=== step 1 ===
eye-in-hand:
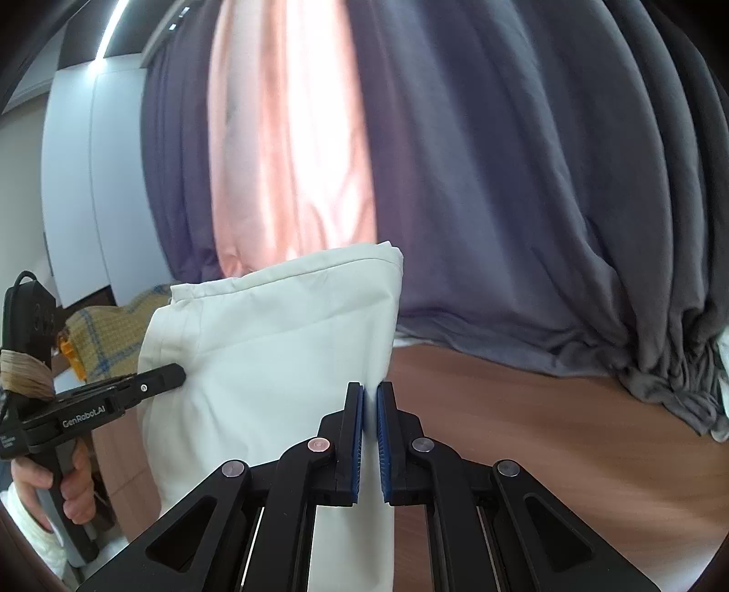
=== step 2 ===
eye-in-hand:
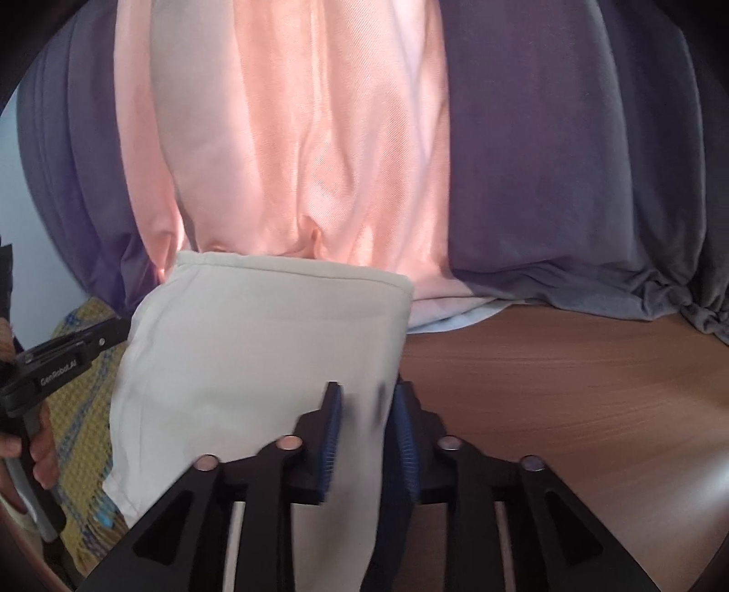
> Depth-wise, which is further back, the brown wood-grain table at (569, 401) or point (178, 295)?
The brown wood-grain table at (569, 401).
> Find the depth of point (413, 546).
18.7 cm.
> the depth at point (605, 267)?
32.3 cm.
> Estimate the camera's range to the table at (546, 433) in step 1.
30.6 cm.
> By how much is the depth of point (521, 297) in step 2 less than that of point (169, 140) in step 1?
20.9 cm.
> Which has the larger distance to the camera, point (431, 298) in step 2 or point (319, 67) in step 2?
Point (431, 298) in step 2.
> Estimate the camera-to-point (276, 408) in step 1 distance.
14.3 cm.
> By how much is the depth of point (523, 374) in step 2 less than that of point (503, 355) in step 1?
16.6 cm.
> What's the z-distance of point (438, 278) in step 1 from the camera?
45.9 cm.
